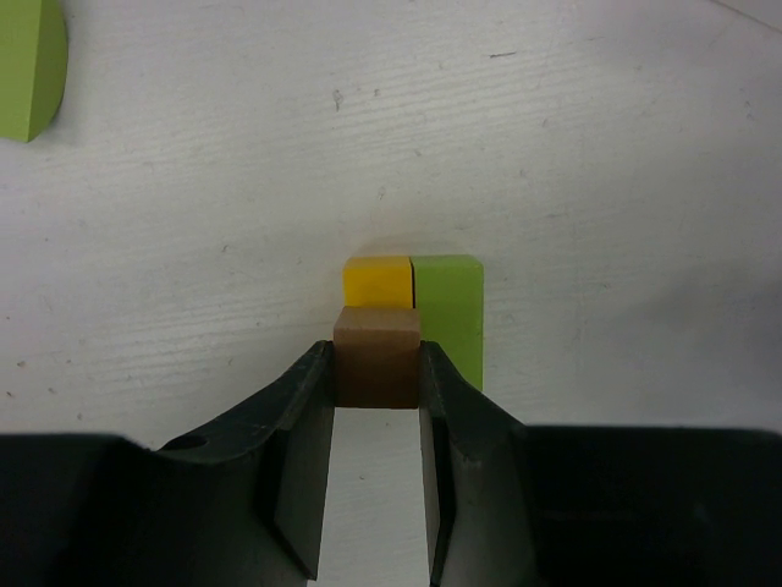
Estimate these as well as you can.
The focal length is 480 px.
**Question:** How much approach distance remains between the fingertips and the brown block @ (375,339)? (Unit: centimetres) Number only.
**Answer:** 0.5

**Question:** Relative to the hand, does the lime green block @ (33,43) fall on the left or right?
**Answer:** left

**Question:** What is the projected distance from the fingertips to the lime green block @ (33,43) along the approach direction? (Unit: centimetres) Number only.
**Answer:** 8.7

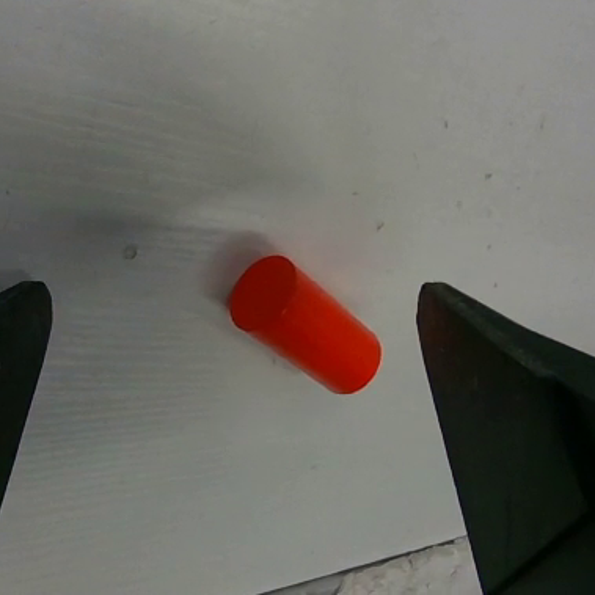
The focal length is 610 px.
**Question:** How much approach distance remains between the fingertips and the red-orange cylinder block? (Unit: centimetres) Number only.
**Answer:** 1.6

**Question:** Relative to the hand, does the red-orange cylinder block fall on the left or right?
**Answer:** right

